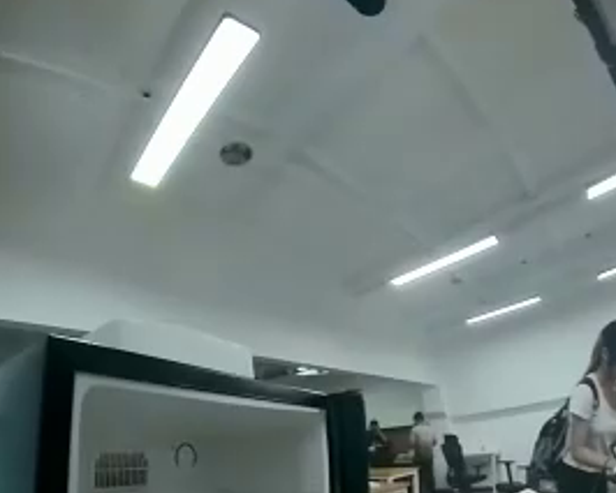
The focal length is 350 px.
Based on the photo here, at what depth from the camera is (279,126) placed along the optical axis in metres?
3.109

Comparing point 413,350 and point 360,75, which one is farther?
point 413,350

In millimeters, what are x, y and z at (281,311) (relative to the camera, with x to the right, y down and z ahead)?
(-291, 756, 4247)

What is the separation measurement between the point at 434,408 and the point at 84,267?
5840mm

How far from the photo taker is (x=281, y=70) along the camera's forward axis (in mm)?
2721

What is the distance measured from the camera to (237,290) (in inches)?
154.15

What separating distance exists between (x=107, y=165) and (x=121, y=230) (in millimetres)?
745

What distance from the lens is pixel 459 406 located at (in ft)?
19.146

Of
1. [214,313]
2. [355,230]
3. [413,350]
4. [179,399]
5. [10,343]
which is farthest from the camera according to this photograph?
[413,350]

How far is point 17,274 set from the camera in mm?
2172

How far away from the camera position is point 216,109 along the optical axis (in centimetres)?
279.0

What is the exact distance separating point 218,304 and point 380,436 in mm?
3262

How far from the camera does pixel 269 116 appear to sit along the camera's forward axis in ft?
9.875

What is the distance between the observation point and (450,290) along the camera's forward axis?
5928mm

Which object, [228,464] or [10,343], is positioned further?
[10,343]

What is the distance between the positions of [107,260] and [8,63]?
185.9cm

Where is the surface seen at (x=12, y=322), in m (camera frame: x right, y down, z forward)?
(-2.175, 0.484, 1.968)

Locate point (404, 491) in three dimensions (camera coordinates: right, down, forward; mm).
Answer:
(1060, 2106, 2927)

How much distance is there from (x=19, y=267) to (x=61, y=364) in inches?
116.08

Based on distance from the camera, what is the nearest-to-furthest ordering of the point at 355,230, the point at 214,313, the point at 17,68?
the point at 17,68
the point at 214,313
the point at 355,230

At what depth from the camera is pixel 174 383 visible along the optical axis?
0.250 meters

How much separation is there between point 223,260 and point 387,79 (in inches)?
93.72

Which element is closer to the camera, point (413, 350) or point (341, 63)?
point (341, 63)
